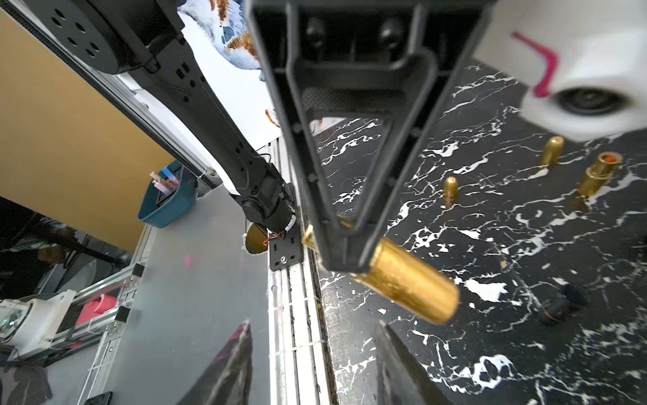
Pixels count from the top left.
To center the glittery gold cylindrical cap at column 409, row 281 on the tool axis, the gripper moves 1.3 inches right and 1.2 inches up.
